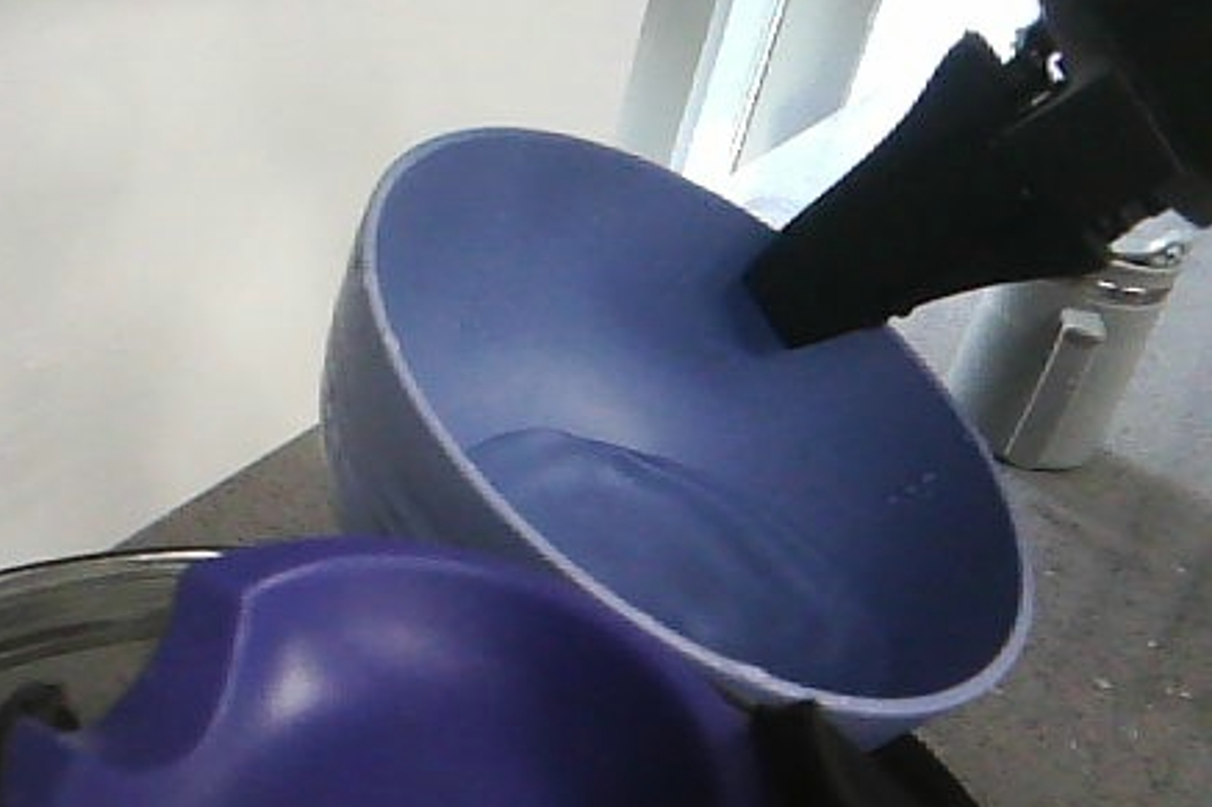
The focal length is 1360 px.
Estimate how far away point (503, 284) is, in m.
0.313
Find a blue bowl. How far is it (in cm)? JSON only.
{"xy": [561, 384], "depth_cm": 32.4}
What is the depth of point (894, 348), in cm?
31.5
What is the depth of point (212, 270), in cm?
52.4
